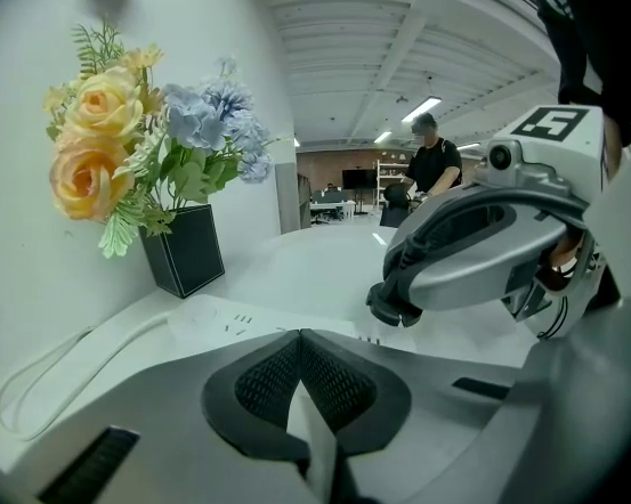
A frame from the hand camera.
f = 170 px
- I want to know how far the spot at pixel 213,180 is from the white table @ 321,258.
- 9.4 inches
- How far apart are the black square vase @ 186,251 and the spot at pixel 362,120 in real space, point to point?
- 183.4 inches
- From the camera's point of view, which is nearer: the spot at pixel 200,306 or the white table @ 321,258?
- the spot at pixel 200,306
